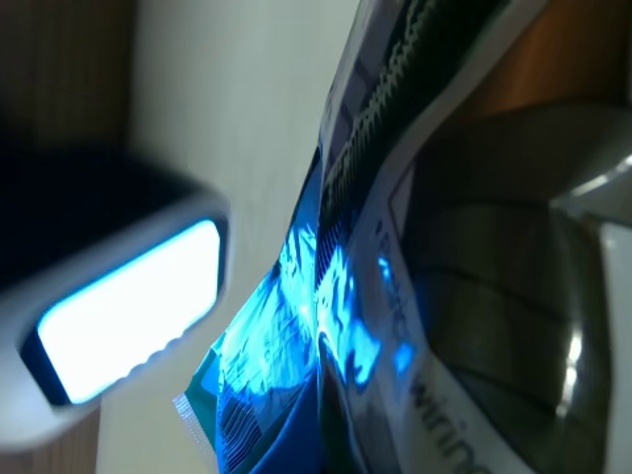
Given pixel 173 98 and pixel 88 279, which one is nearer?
pixel 88 279

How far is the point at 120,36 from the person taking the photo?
214 mm

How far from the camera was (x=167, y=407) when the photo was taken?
0.347m

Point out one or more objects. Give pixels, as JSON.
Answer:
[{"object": "packet", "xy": [331, 303]}]

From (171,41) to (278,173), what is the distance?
0.279 ft

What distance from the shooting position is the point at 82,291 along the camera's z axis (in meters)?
0.146

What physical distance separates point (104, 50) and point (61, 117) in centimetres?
3.8

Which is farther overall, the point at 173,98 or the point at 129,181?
the point at 173,98

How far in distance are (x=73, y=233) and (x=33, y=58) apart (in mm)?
81

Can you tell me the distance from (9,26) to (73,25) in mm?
28

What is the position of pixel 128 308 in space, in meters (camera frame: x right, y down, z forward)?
(-0.071, 0.028, 0.170)

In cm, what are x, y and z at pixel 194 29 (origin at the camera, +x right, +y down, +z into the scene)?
(-6.0, -10.3, 21.8)

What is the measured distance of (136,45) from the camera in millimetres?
226

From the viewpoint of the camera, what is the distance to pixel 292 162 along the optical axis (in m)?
0.230

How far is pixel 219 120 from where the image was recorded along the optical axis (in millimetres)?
233

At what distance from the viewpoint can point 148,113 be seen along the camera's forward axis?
0.244 metres

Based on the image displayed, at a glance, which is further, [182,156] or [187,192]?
[182,156]

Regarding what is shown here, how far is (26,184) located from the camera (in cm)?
17.0
